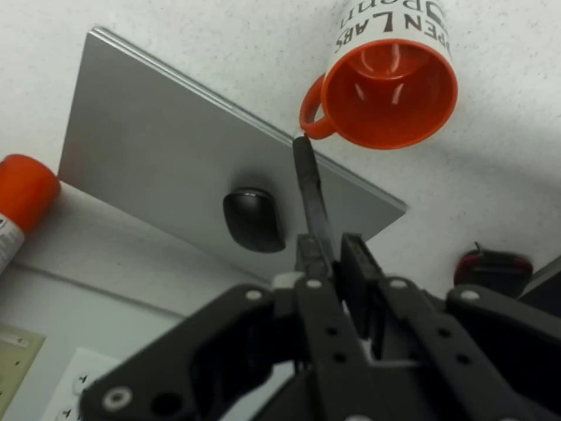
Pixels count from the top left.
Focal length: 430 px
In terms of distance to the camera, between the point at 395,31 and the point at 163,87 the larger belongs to the point at 163,87.
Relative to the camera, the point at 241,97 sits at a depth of forty-two centimetres.
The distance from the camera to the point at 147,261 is sixty-one centimetres.
